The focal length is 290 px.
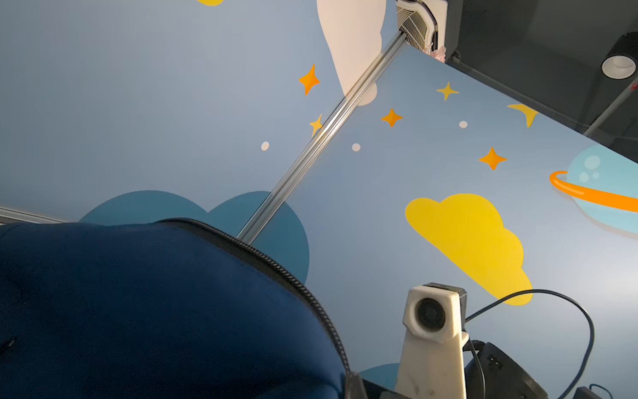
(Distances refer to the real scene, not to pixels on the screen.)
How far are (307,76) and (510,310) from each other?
2.206ft

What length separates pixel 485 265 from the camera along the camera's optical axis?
2.083ft

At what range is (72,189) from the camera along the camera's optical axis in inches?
19.21

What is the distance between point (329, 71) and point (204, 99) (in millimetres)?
322

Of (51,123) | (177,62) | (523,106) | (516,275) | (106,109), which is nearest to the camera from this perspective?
(51,123)

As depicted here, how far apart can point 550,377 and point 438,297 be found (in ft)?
1.992

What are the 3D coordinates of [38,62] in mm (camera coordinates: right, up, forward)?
(-341, 156, 389)

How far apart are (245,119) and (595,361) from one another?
2.820 ft

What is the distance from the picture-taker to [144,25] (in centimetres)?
44.0

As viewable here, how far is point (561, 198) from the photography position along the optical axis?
2.044 feet

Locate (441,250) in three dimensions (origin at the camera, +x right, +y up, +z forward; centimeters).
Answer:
(29.8, -11.7, 67.1)

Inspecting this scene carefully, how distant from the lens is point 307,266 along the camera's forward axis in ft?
2.498

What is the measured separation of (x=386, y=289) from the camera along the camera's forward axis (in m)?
0.686

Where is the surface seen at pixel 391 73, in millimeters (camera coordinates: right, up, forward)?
(209, 330, 831)

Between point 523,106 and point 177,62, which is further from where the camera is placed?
point 523,106

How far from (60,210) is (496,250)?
2.758 feet

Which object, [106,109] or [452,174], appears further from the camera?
[452,174]

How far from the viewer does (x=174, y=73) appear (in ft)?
1.636

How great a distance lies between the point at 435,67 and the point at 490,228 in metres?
0.437

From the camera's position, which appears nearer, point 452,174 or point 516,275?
point 516,275

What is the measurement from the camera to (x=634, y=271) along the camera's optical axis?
54.9 centimetres

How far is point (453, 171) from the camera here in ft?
2.330

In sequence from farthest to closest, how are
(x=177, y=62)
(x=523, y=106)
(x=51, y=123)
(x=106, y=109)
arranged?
(x=523, y=106)
(x=177, y=62)
(x=106, y=109)
(x=51, y=123)
